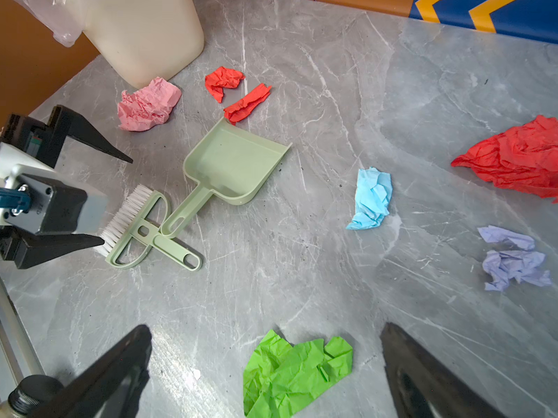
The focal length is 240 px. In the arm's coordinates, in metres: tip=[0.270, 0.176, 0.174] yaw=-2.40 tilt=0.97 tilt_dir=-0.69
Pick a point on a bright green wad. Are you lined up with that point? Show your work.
Bright green wad: at (296, 372)
Where the gripper would land if lowered straight down: (296, 334)
Error right in the picture ≈ -0.002 m
Error up in the picture ≈ -0.028 m
Picture right, in the arm's axes = (cos(yaw), sin(yaw)) = (cos(-2.40), sin(-2.40)) = (-0.737, -0.675)
Picture up, in the arm's axes = (-sin(yaw), cos(yaw)) = (0.675, -0.737)
Move = error right × picture right + error up × picture up = -0.002 × (-0.737, -0.675) + (-0.028) × (0.675, -0.737) = (-0.017, 0.022) m
Goal = tip + move = (0.270, 0.176) + (-0.017, 0.022) = (0.253, 0.198) m
Distance to move = √((-0.017)² + 0.022²) = 0.028 m
Lined up (within 0.02 m)? 0.028 ≥ 0.02, so no
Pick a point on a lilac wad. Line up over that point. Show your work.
Lilac wad: at (513, 260)
Where the gripper would land if lowered straight down: (296, 334)
Error right in the picture ≈ 0.201 m
Error up in the picture ≈ 0.054 m
Picture right, in the arm's axes = (cos(yaw), sin(yaw)) = (cos(-2.40), sin(-2.40)) = (-0.737, -0.675)
Picture up, in the arm's axes = (-sin(yaw), cos(yaw)) = (0.675, -0.737)
Move = error right × picture right + error up × picture up = 0.201 × (-0.737, -0.675) + 0.054 × (0.675, -0.737) = (-0.112, -0.175) m
Goal = tip + move = (0.270, 0.176) + (-0.112, -0.175) = (0.158, 0.001) m
Distance to move = √((-0.112)² + (-0.175)²) = 0.208 m
Lined up to begin with (within 0.02 m)? 0.208 ≥ 0.02, so no
